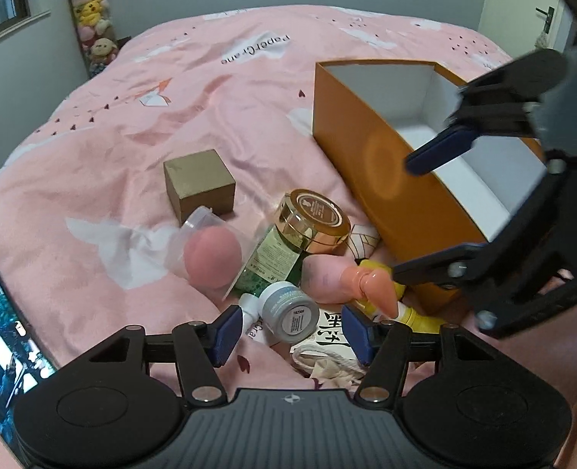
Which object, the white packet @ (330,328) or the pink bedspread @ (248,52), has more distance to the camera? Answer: the pink bedspread
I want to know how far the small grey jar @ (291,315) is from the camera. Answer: 0.210 m
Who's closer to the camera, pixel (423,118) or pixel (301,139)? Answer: pixel (301,139)
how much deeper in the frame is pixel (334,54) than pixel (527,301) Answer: 0.474 m
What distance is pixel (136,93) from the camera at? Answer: 0.472 m
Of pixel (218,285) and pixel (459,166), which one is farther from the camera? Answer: pixel (459,166)
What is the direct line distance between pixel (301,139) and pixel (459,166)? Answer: 0.246 m
